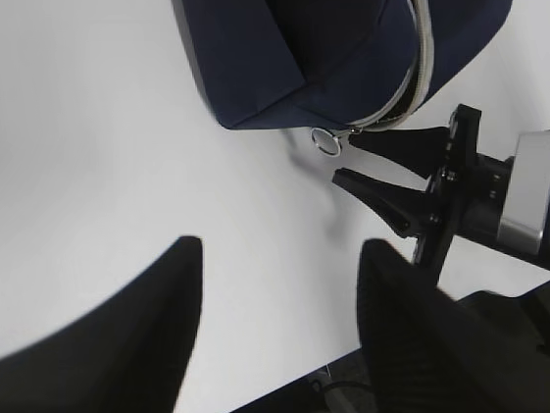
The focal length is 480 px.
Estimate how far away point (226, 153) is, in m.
0.408
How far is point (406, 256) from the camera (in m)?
0.474
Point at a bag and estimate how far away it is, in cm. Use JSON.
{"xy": [332, 38], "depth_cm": 27.6}
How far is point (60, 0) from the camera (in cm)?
37.0
